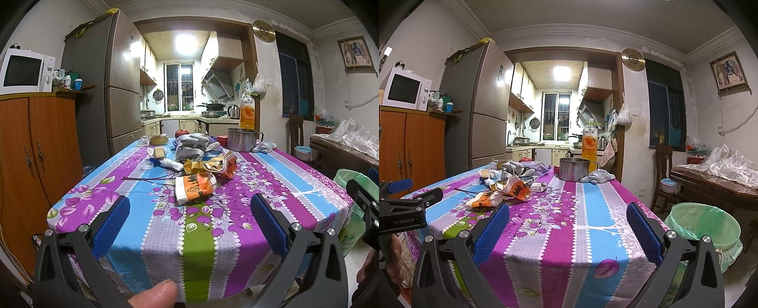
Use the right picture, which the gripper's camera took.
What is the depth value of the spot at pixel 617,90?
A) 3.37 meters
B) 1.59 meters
B)
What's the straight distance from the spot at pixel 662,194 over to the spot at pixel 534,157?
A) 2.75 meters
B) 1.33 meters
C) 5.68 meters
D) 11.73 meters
A)
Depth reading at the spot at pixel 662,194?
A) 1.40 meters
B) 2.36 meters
A)
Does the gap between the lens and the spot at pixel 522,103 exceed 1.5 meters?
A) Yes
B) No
A)
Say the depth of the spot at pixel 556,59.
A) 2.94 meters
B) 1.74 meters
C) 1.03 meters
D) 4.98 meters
B)
